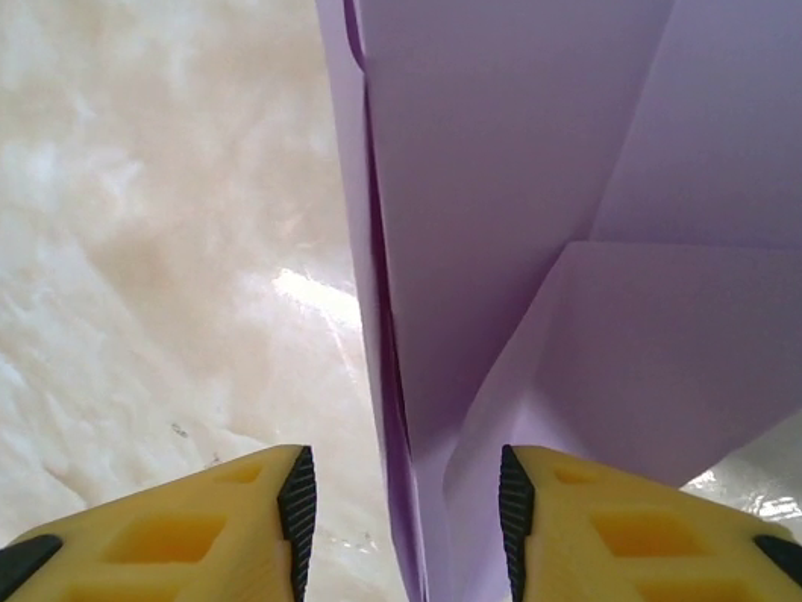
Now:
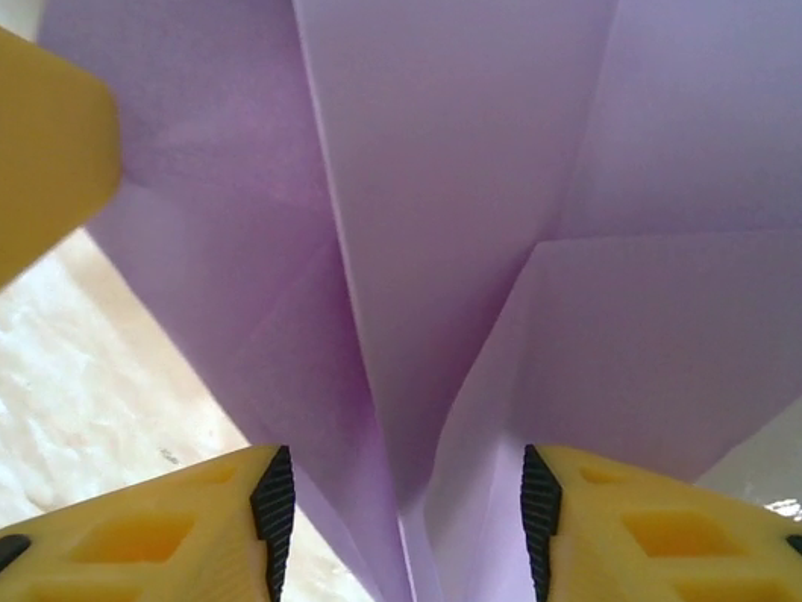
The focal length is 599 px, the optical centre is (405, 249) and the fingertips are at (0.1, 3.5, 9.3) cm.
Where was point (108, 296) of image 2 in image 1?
[124, 277]
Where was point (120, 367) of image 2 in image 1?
[135, 345]
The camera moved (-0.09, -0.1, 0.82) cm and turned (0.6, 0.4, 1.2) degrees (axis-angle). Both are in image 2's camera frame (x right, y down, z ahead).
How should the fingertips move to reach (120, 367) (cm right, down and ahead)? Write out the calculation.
Match in image 1: (135, 345)
Lens distortion: small
Without the rotation = (135, 345) rotated by (-0.6, -0.4, -1.2) degrees = (132, 357)
Parallax in x = 132 - 120 = 12 px
Pixels from centre = 132 - 405 = -273 px
Depth = (focal length * move right - pixels from centre * move ahead) / parallax = (599 * (-0.09) - (-273) * 0.82) / 12 = (-53.91 - (-223.86)) / 12 = 169.95 / 12 = 14.2 cm
Right of the camera = (x - centre x) * depth / focal length = (120 - 405) * 14.2 / 599 = -6.8 cm
Down from the camera = (y - centre y) * depth / focal length = (367 - 249) * 14.2 / 599 = 2.8 cm
From the fingertips = (right, down, depth) - fingertips = (-6.8, 2.8, 14.2) - (0.1, 3.5, 9.3) = (-6.9, -0.7, 4.9) cm
Would the fingertips close on that exact spot? no
